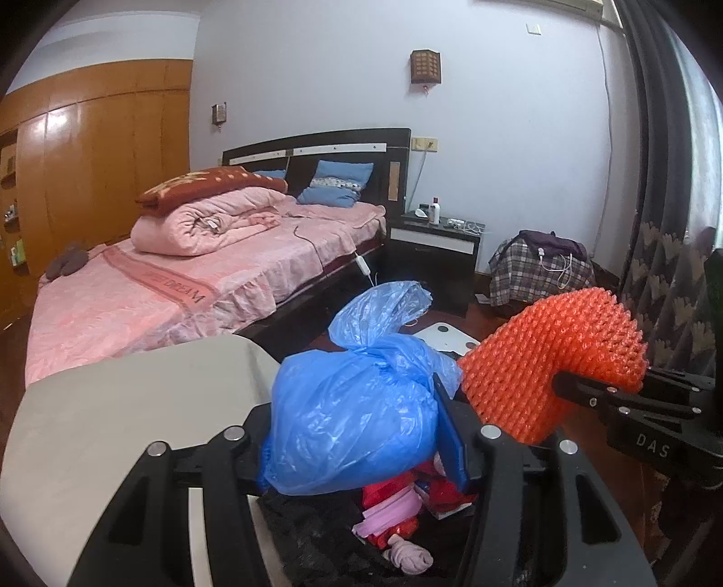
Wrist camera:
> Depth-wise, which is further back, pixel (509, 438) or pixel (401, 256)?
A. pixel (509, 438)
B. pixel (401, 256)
B
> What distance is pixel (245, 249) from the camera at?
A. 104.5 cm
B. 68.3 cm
A
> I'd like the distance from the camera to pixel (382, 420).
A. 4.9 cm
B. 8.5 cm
B
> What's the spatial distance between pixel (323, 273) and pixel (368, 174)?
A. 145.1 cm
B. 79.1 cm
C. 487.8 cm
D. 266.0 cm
B
